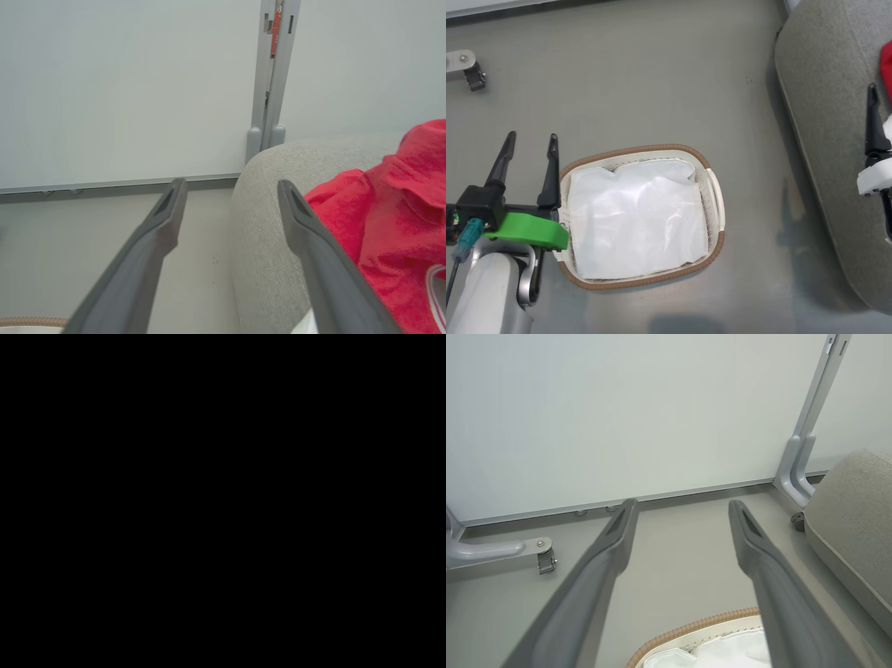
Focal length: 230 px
> how far away is the surface at (x=676, y=623) from the pale wall panel @ (x=611, y=418)
(Unit: mm) Roughly is fine. Reply in plain English.
The Euclidean distance from the pale wall panel @ (x=611, y=418) to the surface at (x=676, y=623) measures 469 mm.
> how far away is the surface at (x=675, y=525) from the surface at (x=850, y=464)
(Unit: mm) Roughly is fine. Reply in plain English.
The Euclidean distance from the surface at (x=850, y=464) to the surface at (x=675, y=525) measures 464 mm.
> how far away is the surface at (x=514, y=589) from the surface at (x=707, y=568)
(Unit: mm) Roughly is fine. Reply in plain English.
The Euclidean distance from the surface at (x=707, y=568) to the surface at (x=514, y=589) measures 459 mm.
> how far away is the surface at (x=840, y=471) from the surface at (x=620, y=593)
(Unit: mm) Roughly is fine. Reply in plain English.
The Euclidean distance from the surface at (x=620, y=593) to the surface at (x=840, y=471) measures 564 mm.
> Which is farther away in this picture, the surface at (x=675, y=525) or the pale wall panel @ (x=611, y=418)? Reply in plain English.
In terms of distance to the camera, between the surface at (x=675, y=525) and the pale wall panel @ (x=611, y=418) the larger belongs to the surface at (x=675, y=525).
> Camera distance of the surface at (x=514, y=589)? (Unit: mm) Roughly is fine. Reply in plain English.
From the viewpoint of this photo, the surface at (x=514, y=589) is 527 mm away.
> Report the depth value at the surface at (x=850, y=464). (Unit: mm) Roughly is fine. Reply in plain English.
The z-distance from the camera to the surface at (x=850, y=464) is 453 mm.
> How far away from the viewer does the surface at (x=840, y=471) sit? (Unit: mm) Roughly is fine. Reply in plain English.
Looking through the camera, the surface at (x=840, y=471) is about 476 mm away.
